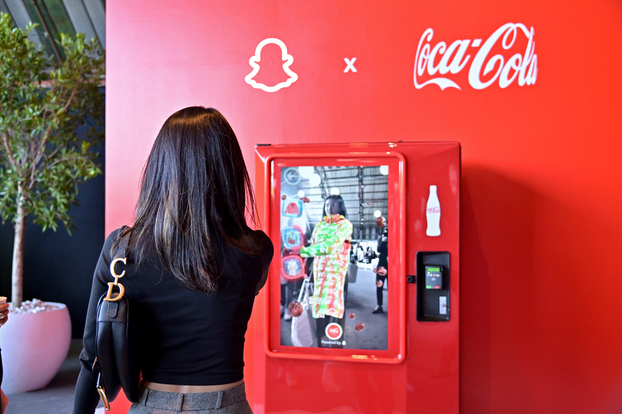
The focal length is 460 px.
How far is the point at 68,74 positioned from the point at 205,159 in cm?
320

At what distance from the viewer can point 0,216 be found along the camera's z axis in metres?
4.80

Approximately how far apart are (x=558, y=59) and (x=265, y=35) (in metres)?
1.71

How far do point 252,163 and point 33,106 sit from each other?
179 cm

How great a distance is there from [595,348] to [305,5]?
2.61 meters

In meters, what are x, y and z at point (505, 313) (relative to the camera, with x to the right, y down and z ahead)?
(1.11, 0.61, 2.65)

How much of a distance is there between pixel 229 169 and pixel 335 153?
1206 millimetres

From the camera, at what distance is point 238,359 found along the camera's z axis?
1040 mm

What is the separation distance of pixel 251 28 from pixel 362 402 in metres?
2.26

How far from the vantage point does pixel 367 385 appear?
7.23 ft

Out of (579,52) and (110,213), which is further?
(110,213)

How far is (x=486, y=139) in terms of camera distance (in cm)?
267

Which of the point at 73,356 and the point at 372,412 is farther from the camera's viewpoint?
the point at 73,356

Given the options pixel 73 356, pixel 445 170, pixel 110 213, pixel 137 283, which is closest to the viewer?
pixel 137 283

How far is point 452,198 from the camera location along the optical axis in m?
2.14

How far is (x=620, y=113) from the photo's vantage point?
2.55 metres

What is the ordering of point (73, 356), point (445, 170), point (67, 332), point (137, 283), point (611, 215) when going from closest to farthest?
point (137, 283) → point (445, 170) → point (611, 215) → point (67, 332) → point (73, 356)

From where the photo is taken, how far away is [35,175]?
12.1ft

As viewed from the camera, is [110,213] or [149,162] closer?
[149,162]

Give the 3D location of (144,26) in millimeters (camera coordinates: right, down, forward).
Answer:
(-1085, -1178, 3022)

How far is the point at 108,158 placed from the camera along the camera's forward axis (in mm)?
3065

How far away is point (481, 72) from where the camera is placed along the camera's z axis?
8.78 feet

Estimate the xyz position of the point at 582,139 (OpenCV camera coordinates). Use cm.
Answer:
(151, -38, 258)
